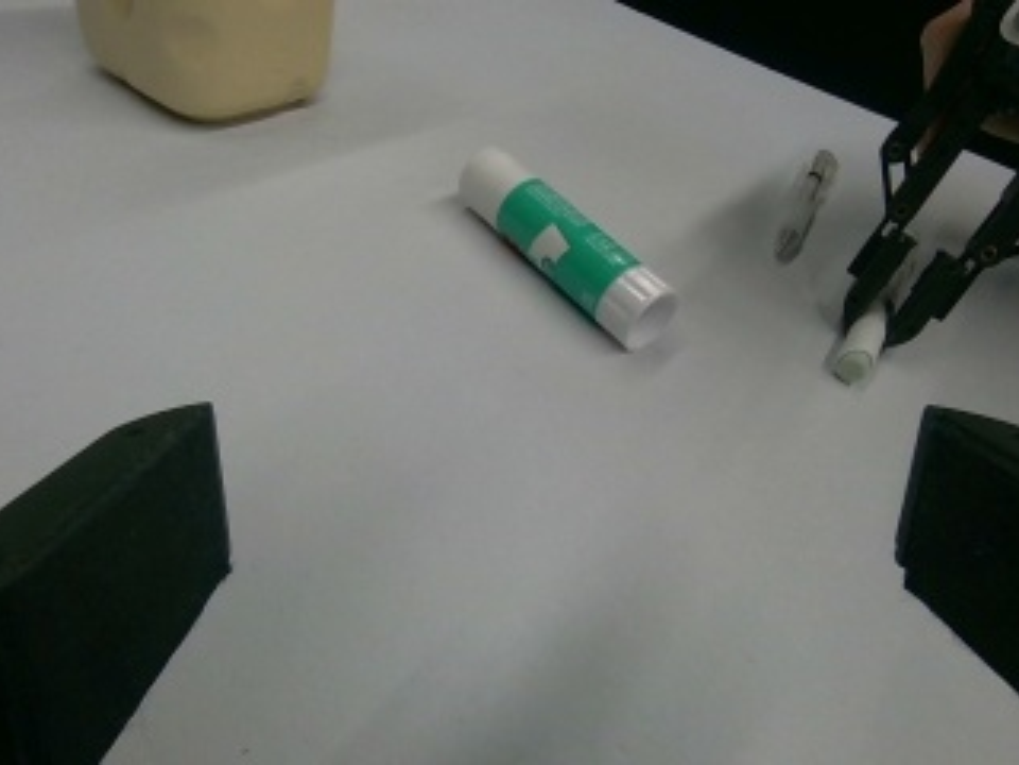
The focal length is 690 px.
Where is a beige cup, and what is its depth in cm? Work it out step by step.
Position in the image: (221, 55)
Edges: (97, 60), (326, 60)
Size in the image = 326 - 97 = 229 px
True size ≈ 9.3 cm
Depth = focal length · true size / size in the image = 690 · 9.3 / 229 = 28.0 cm
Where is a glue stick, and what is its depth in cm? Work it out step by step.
Position in the image: (609, 285)
Edges: (543, 270), (587, 220)
Size in the image = √((587 - 543)² + (270 - 220)²) = 67 px
True size ≈ 2.3 cm
Depth = focal length · true size / size in the image = 690 · 2.3 / 67 = 23.7 cm
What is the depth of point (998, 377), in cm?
28.5
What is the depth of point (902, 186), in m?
0.264
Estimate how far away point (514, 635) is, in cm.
15.6
